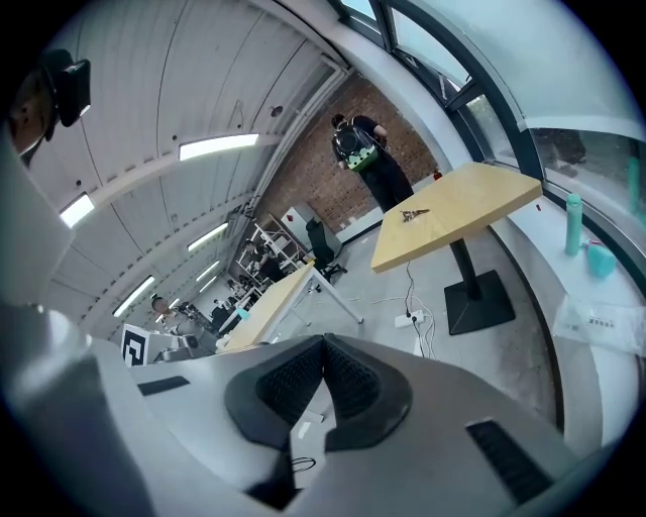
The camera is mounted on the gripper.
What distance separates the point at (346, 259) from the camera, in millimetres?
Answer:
Roughly 2885 millimetres from the viewpoint.
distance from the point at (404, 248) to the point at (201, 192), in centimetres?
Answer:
Around 345.8 centimetres, point to point.
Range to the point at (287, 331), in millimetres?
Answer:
Roughly 2333 millimetres.
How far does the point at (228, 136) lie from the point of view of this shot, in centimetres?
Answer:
Looks like 147.5 centimetres.
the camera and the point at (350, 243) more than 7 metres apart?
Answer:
no
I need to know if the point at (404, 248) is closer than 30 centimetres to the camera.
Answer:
no
